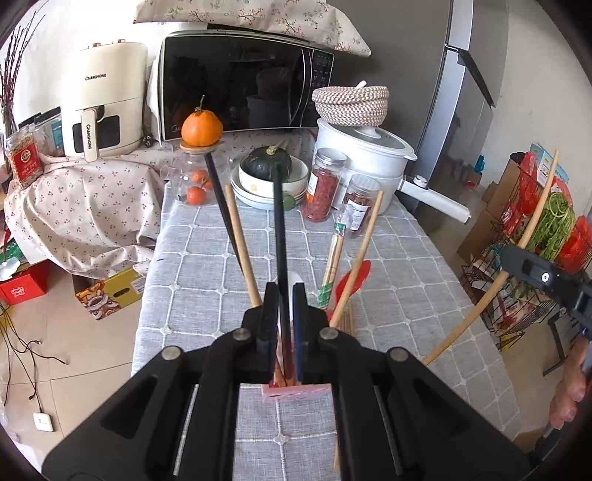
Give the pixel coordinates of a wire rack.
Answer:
[536,236]

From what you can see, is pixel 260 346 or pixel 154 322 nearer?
pixel 260 346

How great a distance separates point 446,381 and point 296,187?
441 millimetres

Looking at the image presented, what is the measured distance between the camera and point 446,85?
397mm

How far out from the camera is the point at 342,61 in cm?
63.9

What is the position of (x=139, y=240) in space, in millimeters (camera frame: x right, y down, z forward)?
(-387, 20, 512)

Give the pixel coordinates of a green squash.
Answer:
(270,166)

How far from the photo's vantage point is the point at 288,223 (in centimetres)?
45.4

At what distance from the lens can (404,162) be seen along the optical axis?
0.423m

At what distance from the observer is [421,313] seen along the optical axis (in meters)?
0.323

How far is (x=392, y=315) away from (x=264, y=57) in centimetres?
58.7

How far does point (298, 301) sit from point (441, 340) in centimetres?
34.3

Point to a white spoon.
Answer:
(294,281)

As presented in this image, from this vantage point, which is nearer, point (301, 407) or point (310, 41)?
point (301, 407)

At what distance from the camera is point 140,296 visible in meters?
0.569

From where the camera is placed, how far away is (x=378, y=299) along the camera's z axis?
342mm

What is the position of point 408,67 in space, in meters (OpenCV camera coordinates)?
(0.361, -0.486, 0.466)

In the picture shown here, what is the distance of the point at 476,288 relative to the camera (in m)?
0.491

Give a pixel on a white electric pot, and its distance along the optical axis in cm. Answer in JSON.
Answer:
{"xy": [370, 158], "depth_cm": 39.9}

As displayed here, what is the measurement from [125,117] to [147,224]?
10.70 inches

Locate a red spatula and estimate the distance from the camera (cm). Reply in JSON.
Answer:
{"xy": [360, 277], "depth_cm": 19.0}

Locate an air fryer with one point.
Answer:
[106,99]
